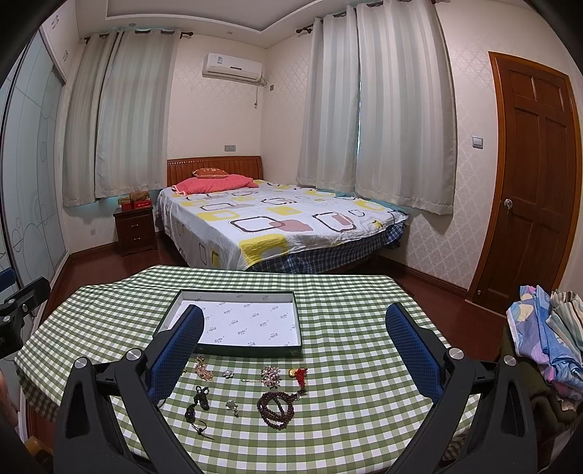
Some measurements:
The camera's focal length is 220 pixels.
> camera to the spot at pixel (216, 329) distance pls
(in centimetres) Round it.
About 49 cm.
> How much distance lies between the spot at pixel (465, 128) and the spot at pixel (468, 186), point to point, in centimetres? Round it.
About 45 cm.
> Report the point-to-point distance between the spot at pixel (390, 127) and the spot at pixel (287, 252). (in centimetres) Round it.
About 141 cm.
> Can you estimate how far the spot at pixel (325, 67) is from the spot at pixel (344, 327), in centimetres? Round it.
About 241 cm.
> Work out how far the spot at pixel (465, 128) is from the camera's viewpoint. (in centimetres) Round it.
About 113 cm.
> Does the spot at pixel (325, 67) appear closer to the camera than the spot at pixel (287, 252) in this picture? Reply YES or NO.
NO.
